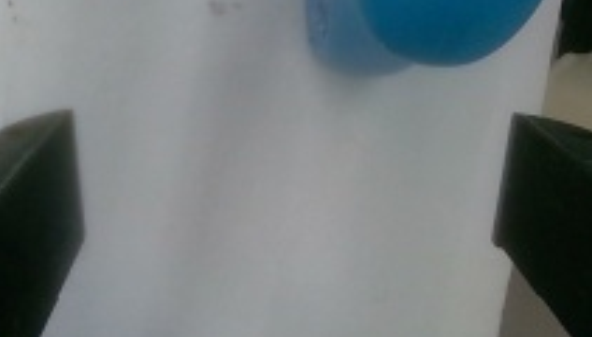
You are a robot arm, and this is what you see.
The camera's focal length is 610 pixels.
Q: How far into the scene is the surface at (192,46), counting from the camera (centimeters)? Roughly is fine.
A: around 29 centimeters
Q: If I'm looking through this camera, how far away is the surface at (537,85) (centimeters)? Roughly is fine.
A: around 30 centimeters
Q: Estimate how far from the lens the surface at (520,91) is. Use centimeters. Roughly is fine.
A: around 30 centimeters
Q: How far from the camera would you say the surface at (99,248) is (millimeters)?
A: around 302 millimeters
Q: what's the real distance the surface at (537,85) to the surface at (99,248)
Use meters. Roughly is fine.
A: around 0.23 meters
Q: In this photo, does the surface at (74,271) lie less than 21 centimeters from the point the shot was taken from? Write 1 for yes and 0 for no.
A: 0
